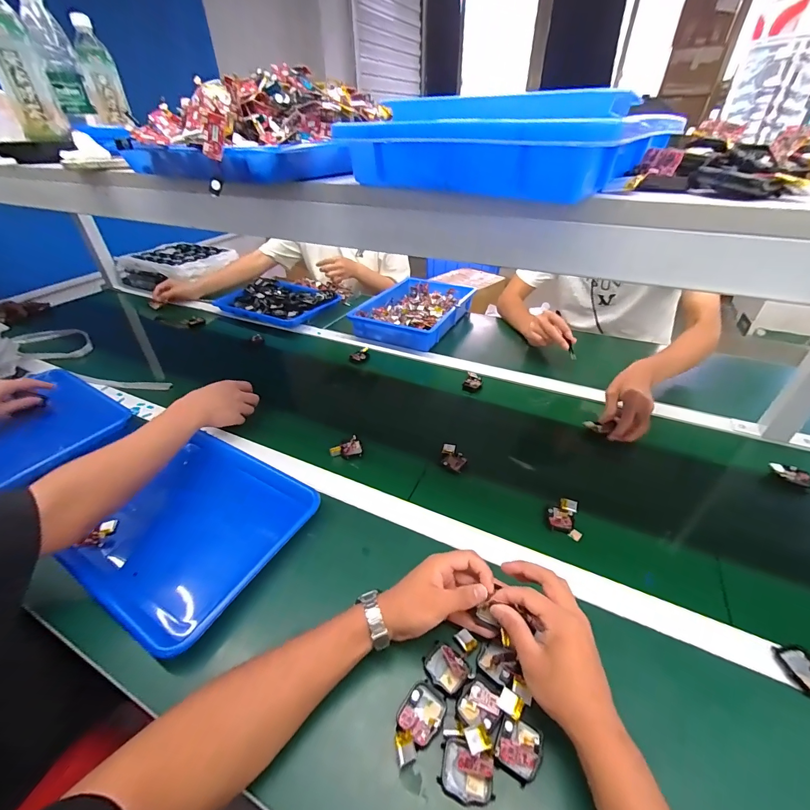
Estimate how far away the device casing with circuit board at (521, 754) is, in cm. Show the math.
Edge pixels: (522, 721), (522, 784)
Physical size ≈ 5.8 cm
Apparent size = 784 - 721 = 63 px
Focal length ≈ 370 px
Distance = focal length × physical size / apparent size = 370 × 5.8 / 63 = 34.1 cm
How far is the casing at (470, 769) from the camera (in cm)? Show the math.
Edge pixels: (463, 741), (463, 805)
Physical size ≈ 5.6 cm
Apparent size = 805 - 741 = 64 px
Distance = focal length × physical size / apparent size = 370 × 5.6 / 64 = 32.4 cm
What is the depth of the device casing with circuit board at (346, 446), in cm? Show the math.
Edge pixels: (329, 450), (363, 450)
Physical size ≈ 6.0 cm
Apparent size = 363 - 329 = 34 px
Distance = focal length × physical size / apparent size = 370 × 6.0 / 34 = 65.3 cm
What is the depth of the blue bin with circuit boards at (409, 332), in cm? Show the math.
Edge pixels: (347, 317), (474, 290)
Physical size ≈ 37.6 cm
Apparent size = √((474 - 347)² + (317 - 290)²) = 130 px
Distance = focal length × physical size / apparent size = 370 × 37.6 / 130 = 107.0 cm
